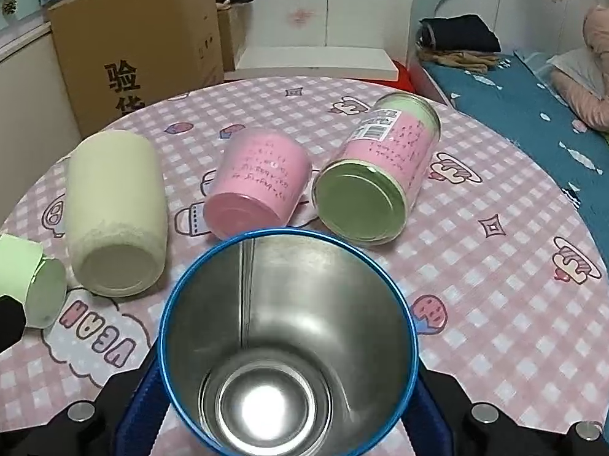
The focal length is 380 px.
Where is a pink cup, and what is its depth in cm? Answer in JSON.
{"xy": [264, 171], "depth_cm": 24.6}
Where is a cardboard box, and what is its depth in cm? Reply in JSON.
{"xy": [233, 19], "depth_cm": 126.8}
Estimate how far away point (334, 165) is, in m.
0.238
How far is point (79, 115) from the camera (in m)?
1.082
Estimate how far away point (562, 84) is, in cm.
110.8
